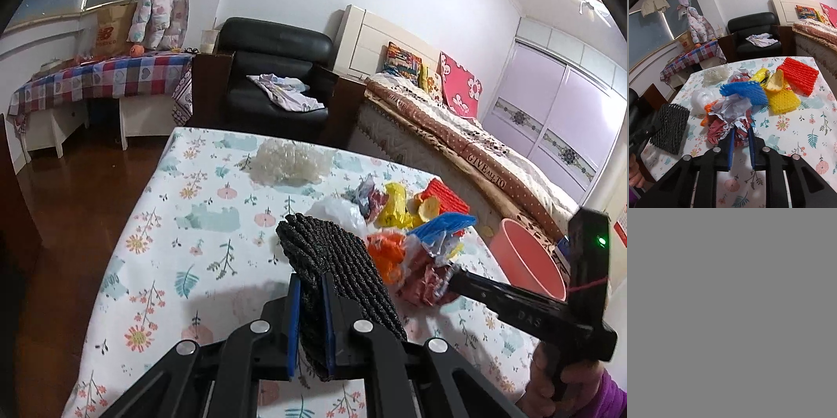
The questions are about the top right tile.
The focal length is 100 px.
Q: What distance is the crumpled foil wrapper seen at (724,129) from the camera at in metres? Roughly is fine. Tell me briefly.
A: 0.13 m or so.
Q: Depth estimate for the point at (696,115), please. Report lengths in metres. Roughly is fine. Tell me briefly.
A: 0.24 m or so.
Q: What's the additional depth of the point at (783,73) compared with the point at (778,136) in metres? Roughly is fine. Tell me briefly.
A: Looks like 0.05 m.
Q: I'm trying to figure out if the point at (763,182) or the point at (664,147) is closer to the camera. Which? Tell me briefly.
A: I'd say the point at (763,182).
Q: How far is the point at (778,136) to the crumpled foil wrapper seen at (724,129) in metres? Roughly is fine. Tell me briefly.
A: roughly 0.08 m
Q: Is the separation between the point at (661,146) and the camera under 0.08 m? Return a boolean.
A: False
